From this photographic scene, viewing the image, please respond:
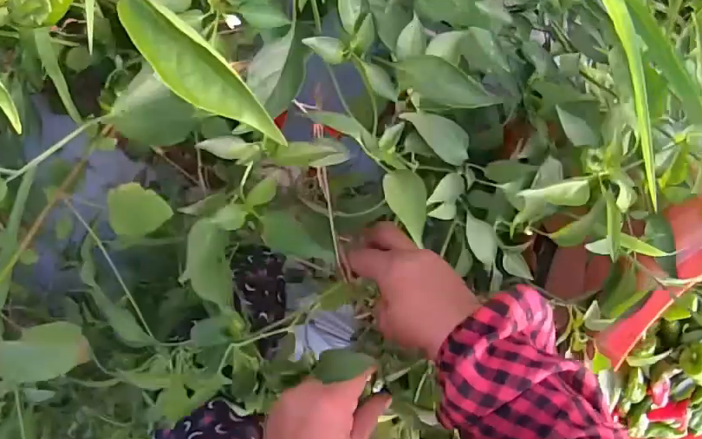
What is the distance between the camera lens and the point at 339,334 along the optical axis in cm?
80.4

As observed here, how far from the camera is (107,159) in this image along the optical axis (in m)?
0.659

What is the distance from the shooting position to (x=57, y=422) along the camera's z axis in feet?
2.018

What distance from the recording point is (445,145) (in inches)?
13.46

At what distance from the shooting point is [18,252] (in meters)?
0.353

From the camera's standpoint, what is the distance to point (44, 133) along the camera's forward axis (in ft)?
1.558

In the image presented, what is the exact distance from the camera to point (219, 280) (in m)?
0.466

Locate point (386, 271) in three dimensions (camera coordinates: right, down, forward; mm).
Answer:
(26, 37, 386)

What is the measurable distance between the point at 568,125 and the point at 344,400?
10.36 inches

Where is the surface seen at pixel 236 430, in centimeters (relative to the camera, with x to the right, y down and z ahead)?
(-9.1, 17.2, 40.6)

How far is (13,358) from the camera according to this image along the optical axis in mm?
279

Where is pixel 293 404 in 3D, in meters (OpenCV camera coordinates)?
(-0.036, 0.120, 0.332)

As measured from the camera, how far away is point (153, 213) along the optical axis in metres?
0.406
